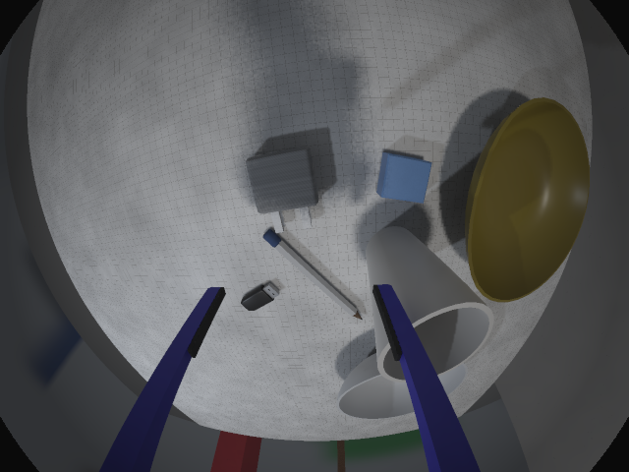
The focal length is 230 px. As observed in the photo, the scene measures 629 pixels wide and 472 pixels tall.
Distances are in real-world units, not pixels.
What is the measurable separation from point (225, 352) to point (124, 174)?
251 millimetres

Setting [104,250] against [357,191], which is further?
[104,250]

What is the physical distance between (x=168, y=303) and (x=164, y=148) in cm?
18.2

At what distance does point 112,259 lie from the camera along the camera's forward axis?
0.677 feet

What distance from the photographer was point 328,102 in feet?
0.46

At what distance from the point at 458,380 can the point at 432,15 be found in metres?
0.39

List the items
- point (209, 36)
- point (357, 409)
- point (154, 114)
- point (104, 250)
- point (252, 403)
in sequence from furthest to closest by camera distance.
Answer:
point (252, 403), point (357, 409), point (104, 250), point (154, 114), point (209, 36)

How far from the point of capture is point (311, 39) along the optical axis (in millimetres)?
117

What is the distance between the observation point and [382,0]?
0.319 feet

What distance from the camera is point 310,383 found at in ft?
0.95

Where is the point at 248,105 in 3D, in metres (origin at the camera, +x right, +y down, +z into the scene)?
(-0.048, -0.095, 0.140)

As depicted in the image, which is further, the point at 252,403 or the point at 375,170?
the point at 252,403

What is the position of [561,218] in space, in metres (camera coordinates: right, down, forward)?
(0.263, -0.018, 0.135)

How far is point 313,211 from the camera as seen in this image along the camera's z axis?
175mm

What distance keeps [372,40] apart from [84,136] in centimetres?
30.3

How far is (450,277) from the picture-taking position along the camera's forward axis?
99 mm

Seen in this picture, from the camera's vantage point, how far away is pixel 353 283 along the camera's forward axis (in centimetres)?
20.4
